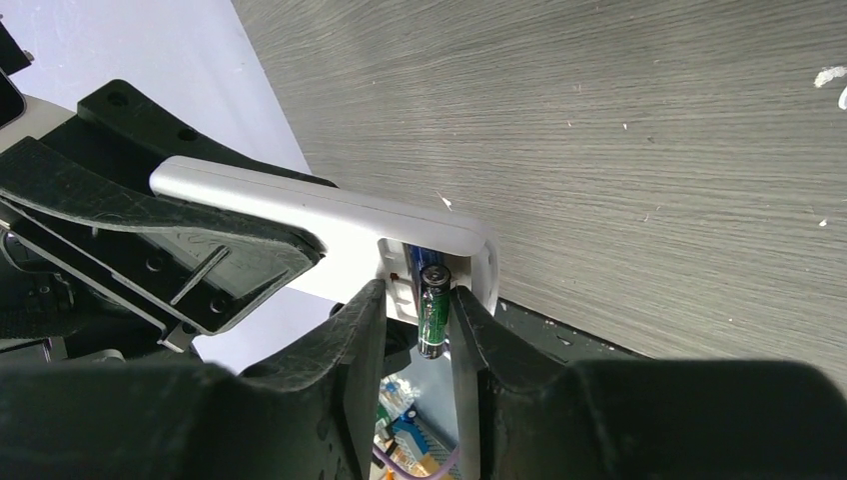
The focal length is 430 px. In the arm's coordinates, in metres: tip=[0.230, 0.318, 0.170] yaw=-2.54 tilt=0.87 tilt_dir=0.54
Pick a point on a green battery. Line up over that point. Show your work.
Green battery: at (433, 314)
Where the gripper would land: (657, 128)
Offset right in the image ≈ 0.012 m (measured in the arm's xy plane; from this camera angle, the point appears left of the landing spot)
Offset up in the image ≈ 0.004 m
Image right, in the arm's axes = (cos(yaw), sin(yaw)) = (cos(-2.54), sin(-2.54)) = (-0.824, -0.566)
Image up, in the arm's axes = (-sin(yaw), cos(yaw)) = (0.566, -0.824)
Move = offset right × image right + offset up × image up = 0.012 × (-0.824, -0.566) + 0.004 × (0.566, -0.824) = (-0.008, -0.010) m
Goal = tip + move = (0.230, 0.318) + (-0.008, -0.010) = (0.222, 0.308) m
Distance to move = √((-0.008)² + (-0.010)²) = 0.013 m
Lined up already (within 0.02 m)? 0.013 < 0.02, so yes
